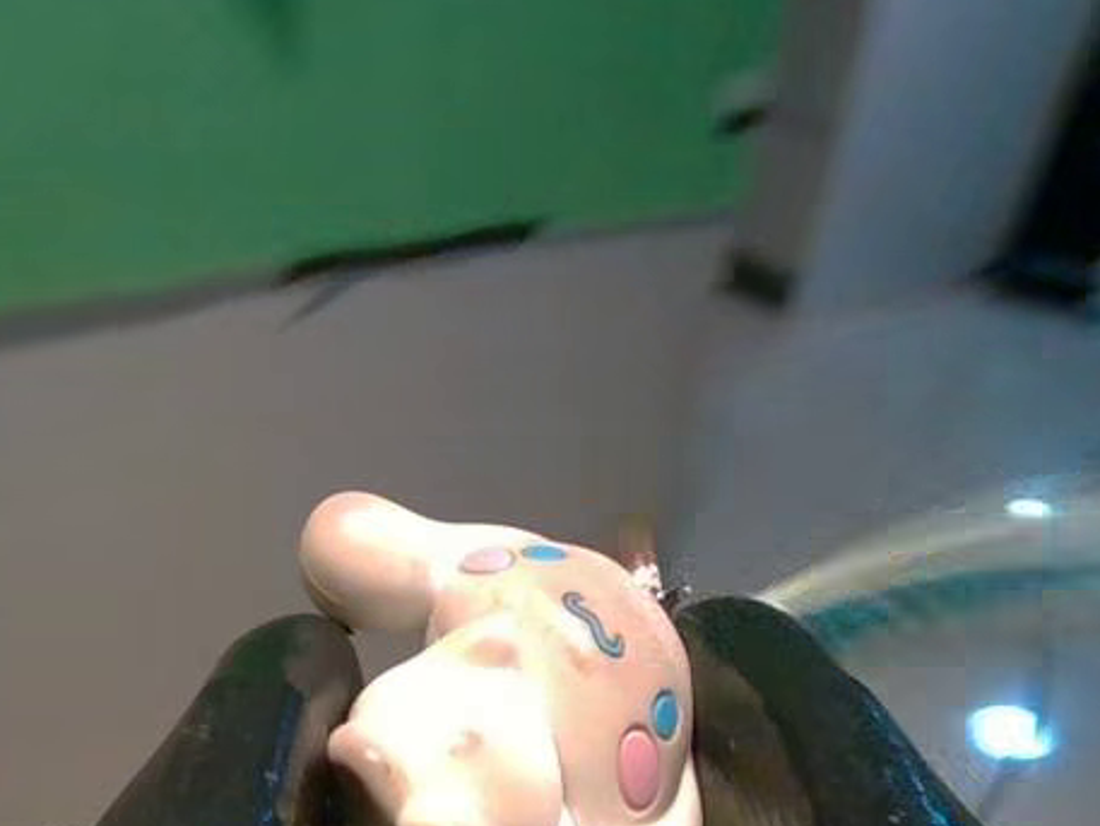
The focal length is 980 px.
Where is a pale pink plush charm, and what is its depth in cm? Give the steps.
Pixel: (518, 745)
Edge pixels: (345, 787), (690, 735)
Size in pixels = √((690 - 345)² + (787 - 735)²) = 349 px
Actual size ≈ 3.1 cm
Distance from the camera = focal length · actual size / size in pixels = 980 · 3.1 / 349 = 8.7 cm
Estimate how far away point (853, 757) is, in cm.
6.9
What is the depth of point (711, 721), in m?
0.086
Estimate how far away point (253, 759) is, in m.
0.070
